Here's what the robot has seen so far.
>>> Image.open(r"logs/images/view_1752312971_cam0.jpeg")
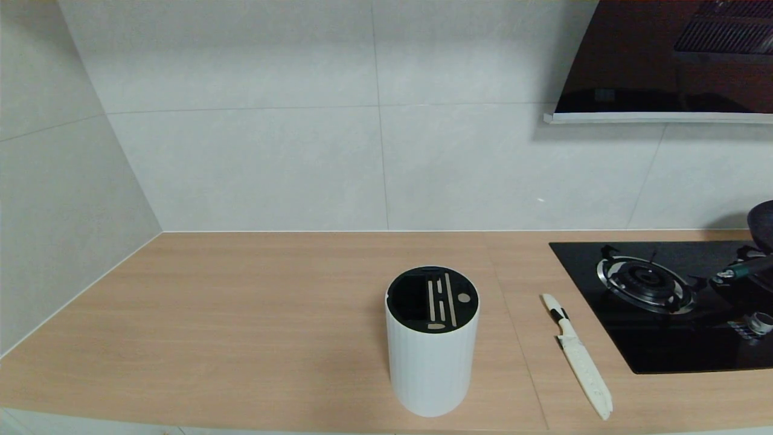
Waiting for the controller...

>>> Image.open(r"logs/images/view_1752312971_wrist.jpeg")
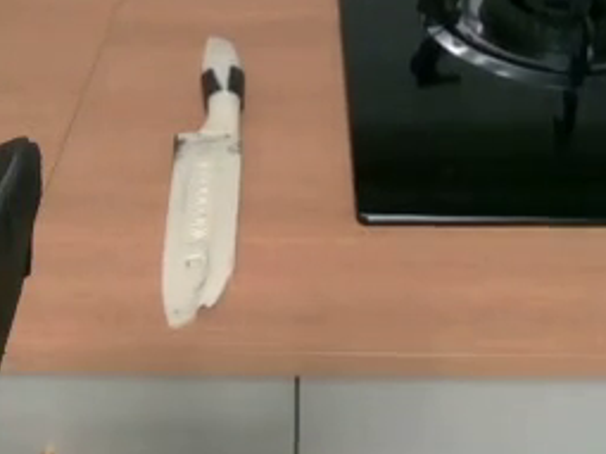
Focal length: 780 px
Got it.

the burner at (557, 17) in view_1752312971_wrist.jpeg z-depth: 58.4 cm
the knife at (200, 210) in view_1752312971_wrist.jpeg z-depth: 42.5 cm
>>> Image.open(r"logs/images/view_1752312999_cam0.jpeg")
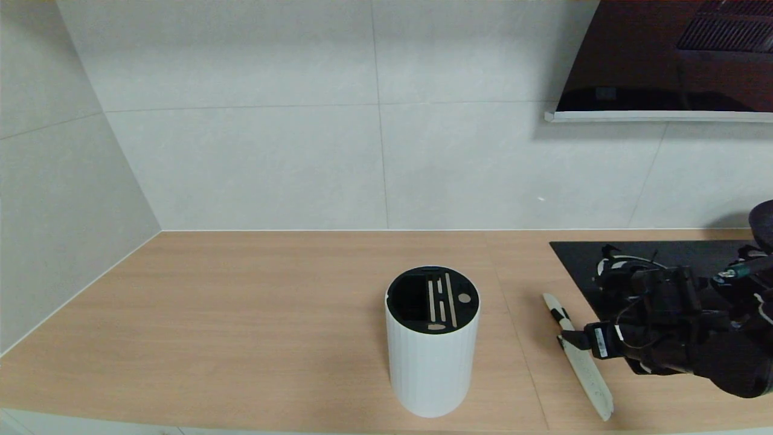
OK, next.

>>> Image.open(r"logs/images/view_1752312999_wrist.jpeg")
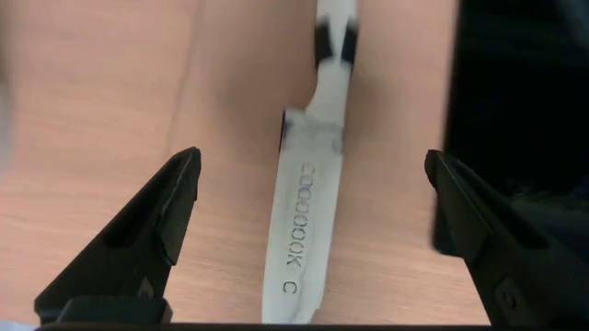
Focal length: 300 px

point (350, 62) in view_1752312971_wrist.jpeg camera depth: 54.8 cm
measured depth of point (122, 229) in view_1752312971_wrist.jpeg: 43.0 cm
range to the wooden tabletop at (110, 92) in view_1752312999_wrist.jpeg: 21.6 cm
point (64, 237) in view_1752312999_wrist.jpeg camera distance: 20.1 cm
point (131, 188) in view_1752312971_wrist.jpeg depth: 45.4 cm
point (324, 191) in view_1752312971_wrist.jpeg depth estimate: 45.8 cm
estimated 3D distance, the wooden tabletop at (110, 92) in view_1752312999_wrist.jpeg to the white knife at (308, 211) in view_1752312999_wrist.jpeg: 16.3 cm
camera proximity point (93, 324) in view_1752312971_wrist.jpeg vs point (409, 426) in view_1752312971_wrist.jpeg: Point (93, 324) in view_1752312971_wrist.jpeg
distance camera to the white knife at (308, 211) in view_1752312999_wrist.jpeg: 19.4 cm
